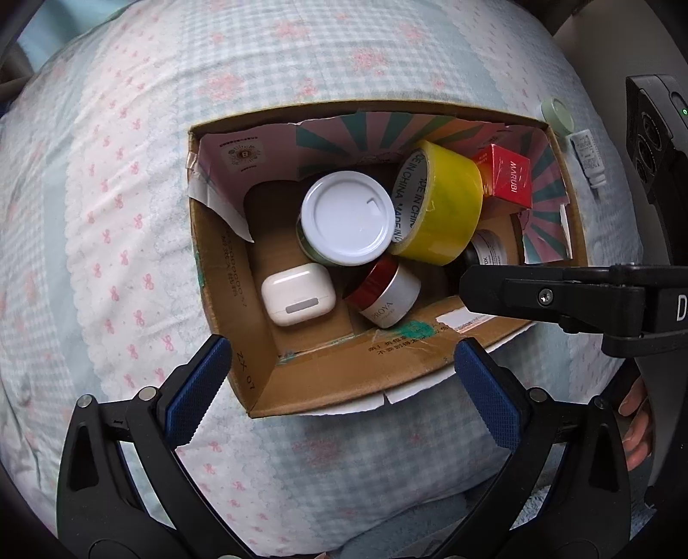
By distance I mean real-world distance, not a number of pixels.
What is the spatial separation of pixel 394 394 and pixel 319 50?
0.347 meters

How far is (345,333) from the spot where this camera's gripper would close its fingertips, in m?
0.100

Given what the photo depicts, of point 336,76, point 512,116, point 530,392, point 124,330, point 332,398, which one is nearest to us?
point 530,392

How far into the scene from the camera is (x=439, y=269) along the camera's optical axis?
24.3cm

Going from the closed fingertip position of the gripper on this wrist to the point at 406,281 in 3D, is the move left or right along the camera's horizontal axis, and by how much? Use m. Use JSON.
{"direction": "right", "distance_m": 0.046}

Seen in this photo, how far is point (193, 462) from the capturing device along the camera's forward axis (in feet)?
0.622

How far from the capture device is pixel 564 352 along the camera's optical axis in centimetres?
28.0

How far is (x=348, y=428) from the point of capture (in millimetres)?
223

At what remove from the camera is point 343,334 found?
226 millimetres

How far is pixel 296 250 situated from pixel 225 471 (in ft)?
0.823

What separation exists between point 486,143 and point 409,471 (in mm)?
360

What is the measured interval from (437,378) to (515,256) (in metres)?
0.204

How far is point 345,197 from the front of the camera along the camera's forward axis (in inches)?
7.15

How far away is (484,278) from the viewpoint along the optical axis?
8.7 centimetres

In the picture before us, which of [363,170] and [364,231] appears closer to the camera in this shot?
[364,231]

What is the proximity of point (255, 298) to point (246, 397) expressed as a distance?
0.089 metres

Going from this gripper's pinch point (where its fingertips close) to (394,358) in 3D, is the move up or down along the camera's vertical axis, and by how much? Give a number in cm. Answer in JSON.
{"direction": "down", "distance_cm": 2.7}

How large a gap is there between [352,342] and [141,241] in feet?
0.713

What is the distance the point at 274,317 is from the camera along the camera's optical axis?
20.2 cm

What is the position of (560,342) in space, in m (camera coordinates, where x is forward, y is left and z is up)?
(0.280, -0.317, -0.116)

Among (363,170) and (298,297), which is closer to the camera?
(298,297)

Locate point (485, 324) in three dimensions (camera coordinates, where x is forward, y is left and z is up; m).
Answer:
(0.171, -0.102, -0.045)

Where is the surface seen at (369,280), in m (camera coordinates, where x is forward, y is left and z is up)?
(0.189, -0.018, -0.012)

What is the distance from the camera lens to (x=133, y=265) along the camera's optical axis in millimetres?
195

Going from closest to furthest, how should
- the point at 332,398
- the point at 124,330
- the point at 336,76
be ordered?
1. the point at 332,398
2. the point at 124,330
3. the point at 336,76

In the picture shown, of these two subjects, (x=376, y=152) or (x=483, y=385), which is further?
(x=376, y=152)

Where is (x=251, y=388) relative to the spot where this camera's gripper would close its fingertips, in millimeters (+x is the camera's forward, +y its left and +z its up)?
(2, 53, -37)
